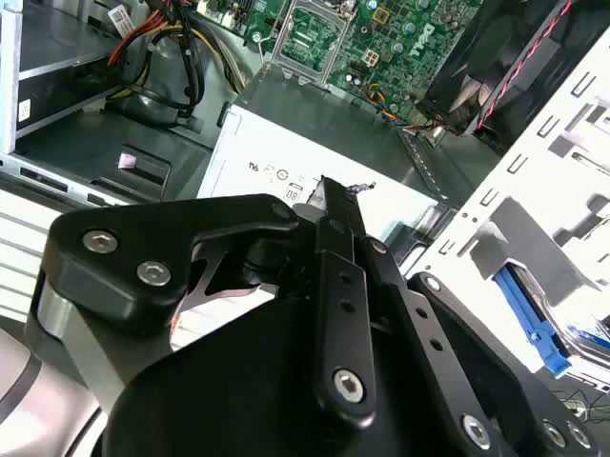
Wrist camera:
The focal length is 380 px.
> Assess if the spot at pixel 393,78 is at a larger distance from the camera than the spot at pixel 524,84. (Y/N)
Y
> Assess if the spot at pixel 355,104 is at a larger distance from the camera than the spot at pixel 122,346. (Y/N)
Y
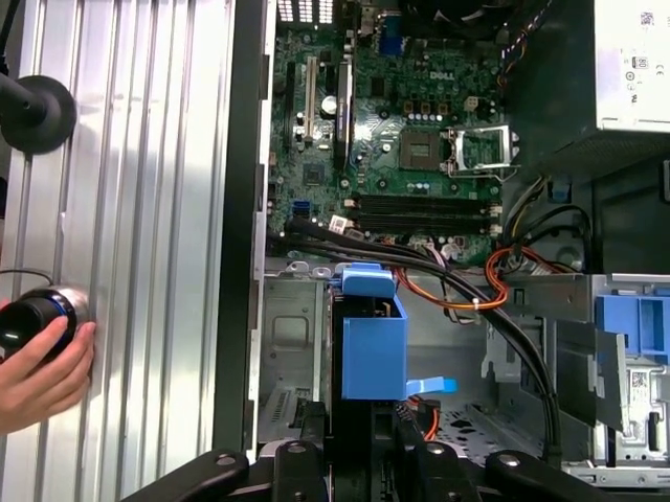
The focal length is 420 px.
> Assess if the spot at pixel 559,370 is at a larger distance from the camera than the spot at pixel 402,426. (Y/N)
Y
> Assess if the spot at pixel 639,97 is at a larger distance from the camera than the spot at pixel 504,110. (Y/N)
N
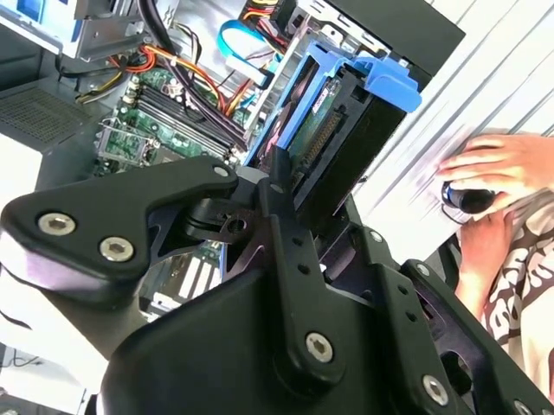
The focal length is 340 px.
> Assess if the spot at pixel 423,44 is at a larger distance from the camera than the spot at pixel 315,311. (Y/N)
Y
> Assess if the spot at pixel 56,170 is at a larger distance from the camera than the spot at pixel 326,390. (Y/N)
Y
